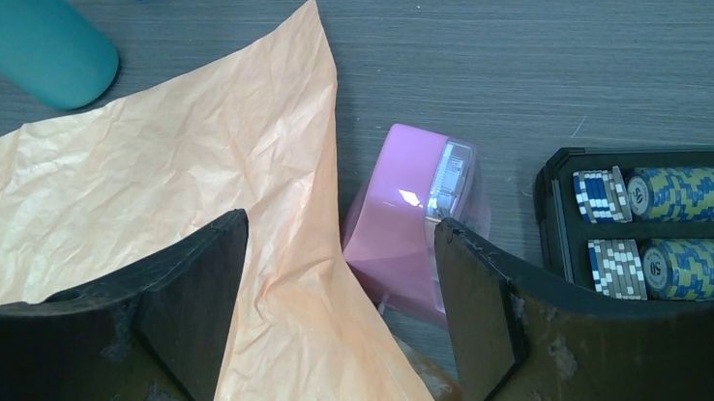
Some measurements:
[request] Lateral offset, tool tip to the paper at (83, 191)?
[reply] 10.3in left
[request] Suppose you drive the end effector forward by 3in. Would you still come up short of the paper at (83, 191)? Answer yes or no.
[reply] yes
